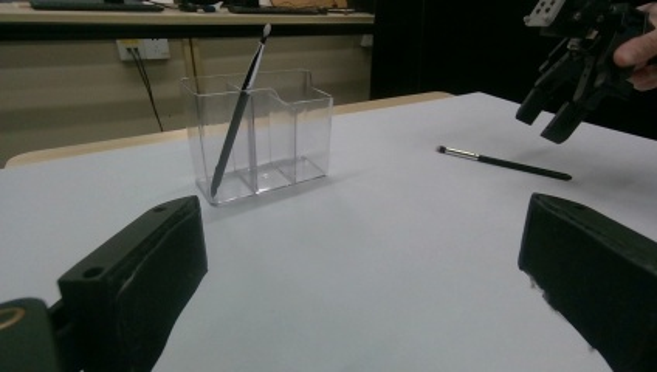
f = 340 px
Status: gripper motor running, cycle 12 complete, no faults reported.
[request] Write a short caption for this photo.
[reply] A robot's workspace set up for a sorting task on a table.
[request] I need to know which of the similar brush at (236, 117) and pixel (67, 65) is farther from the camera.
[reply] Pixel (67, 65)
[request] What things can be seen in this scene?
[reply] There are two thin brushes, a clear plastic holder, a white-topped table, dark gripper fingers, part of a person's hand and a wall socket with cables.
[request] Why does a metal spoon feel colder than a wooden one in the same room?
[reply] Metal conducts heat away from your hand faster than wood does, so it feels colder at the same temperature.
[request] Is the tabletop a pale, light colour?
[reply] Yes, it is.
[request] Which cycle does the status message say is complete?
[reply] Cycle 12
